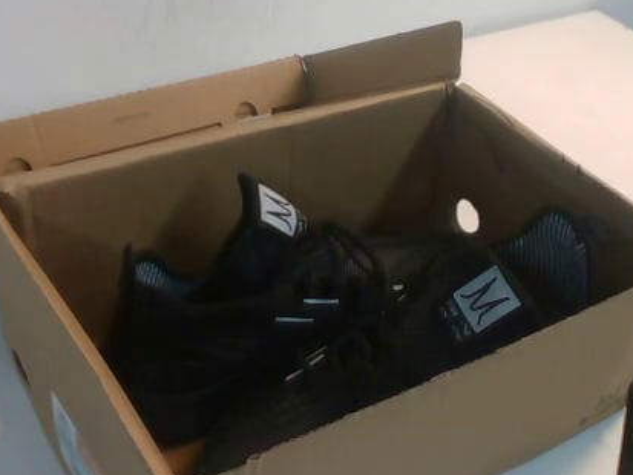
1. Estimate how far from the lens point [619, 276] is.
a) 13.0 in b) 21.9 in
b
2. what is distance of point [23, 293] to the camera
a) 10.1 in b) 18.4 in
b
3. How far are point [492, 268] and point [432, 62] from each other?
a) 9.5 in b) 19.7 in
a
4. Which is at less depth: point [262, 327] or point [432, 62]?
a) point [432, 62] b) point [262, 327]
b
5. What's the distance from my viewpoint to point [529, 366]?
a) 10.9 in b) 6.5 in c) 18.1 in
c
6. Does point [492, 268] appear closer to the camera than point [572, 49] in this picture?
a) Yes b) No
a
